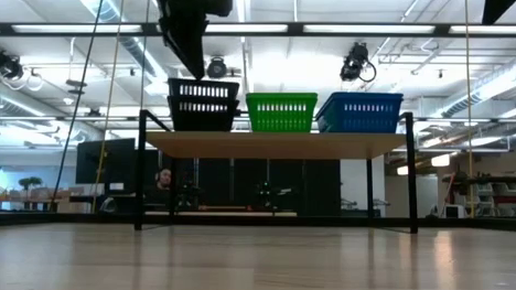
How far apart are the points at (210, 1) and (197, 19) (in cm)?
5.1
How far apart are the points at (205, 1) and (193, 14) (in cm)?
4.8
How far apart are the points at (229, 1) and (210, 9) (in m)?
0.073
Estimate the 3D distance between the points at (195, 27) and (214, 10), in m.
0.075
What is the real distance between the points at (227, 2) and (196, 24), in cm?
6.7
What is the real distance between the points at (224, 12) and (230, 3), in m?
0.036
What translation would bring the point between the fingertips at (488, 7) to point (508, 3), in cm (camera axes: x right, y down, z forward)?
3.4, -1.2, 1.8
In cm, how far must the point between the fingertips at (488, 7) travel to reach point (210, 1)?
31.7
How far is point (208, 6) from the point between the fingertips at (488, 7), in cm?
31.8
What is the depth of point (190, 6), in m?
0.451
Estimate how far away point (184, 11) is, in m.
0.450
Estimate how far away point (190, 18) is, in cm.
49.8
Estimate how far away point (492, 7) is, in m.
0.405
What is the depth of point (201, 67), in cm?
53.7
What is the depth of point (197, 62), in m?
0.533
